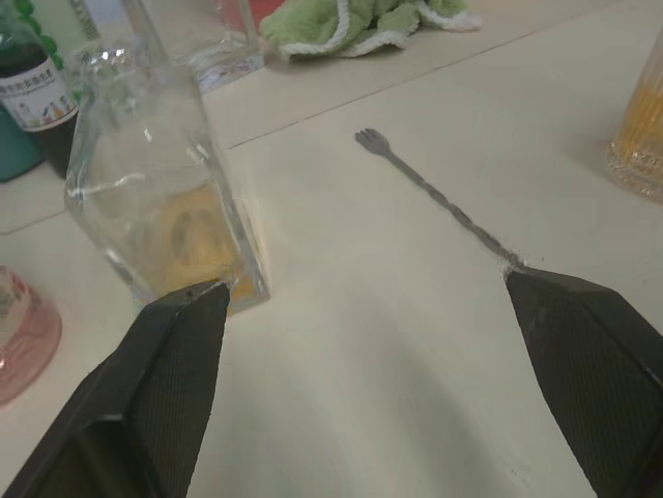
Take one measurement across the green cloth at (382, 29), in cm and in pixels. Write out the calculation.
Actual span ≈ 19.4 cm
Edges: (261, 29), (473, 29)
Apparent span = 473 - 261 = 212 px
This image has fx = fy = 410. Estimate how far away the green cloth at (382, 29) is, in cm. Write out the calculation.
Distance = focal length × actual span / apparent span = 410 × 19.4 / 212 = 37.5 cm
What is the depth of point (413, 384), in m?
0.152
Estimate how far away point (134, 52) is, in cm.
16.6
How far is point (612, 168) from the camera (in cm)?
22.3
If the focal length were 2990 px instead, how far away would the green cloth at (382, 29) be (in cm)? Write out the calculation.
Distance = focal length × actual span / apparent span = 2990 × 19.4 / 212 = 273.6 cm
